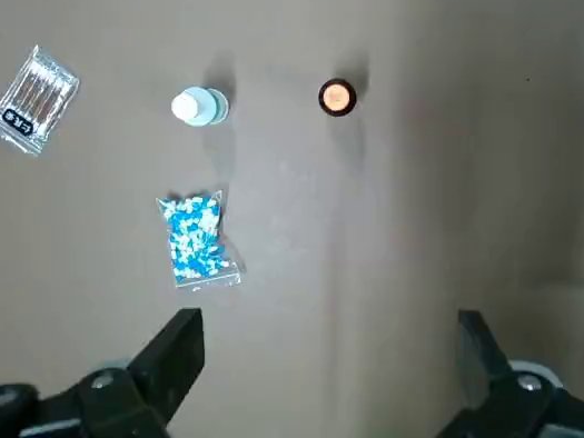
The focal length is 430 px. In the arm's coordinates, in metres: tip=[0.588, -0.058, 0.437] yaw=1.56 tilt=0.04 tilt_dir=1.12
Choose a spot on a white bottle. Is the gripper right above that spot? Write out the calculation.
White bottle: at (199, 107)
Spot straight below the gripper: (344, 169)
Error right in the image ≈ -0.162 m
Error up in the image ≈ 0.082 m
Image right, in the arm's axes = (cos(yaw), sin(yaw)) = (cos(1.56), sin(1.56)) = (0.011, 1.000)
Image up, in the arm's axes = (-sin(yaw), cos(yaw)) = (-1.000, 0.011)
Move = error right * image right + error up * image up = -0.162 * (0.011, 1.000) + 0.082 * (-1.000, 0.011) = (-0.084, -0.161) m
Goal = tip + move = (0.588, -0.058) + (-0.084, -0.161) = (0.504, -0.219) m
Length of the move = sqrt((-0.084)^2 + (-0.161)^2) = 0.182 m
Lined up (within 0.02 m)? 0.182 >= 0.02, so no
